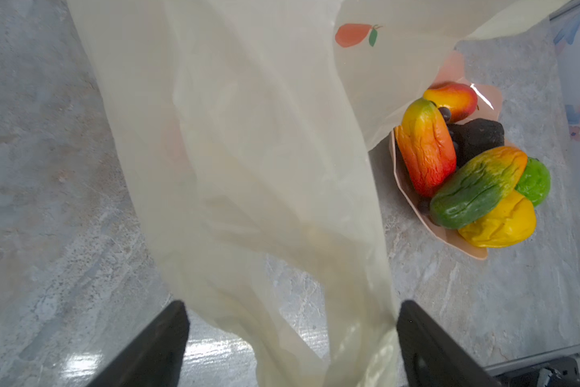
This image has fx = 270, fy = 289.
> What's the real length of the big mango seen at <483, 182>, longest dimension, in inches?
about 4.7 inches
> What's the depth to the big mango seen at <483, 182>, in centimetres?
about 27.6 centimetres
